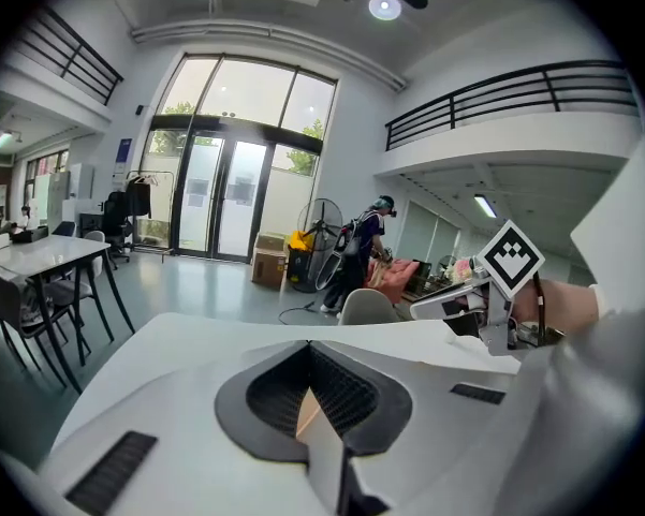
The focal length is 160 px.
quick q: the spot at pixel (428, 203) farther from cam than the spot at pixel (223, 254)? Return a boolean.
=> true
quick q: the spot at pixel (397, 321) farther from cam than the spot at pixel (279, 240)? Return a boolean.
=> false
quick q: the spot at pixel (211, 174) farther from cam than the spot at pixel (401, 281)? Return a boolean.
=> true
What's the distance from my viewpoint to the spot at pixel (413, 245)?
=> 410 centimeters
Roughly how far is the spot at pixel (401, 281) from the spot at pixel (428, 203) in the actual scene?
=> 332 centimeters
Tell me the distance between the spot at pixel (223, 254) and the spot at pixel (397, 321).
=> 316 centimeters
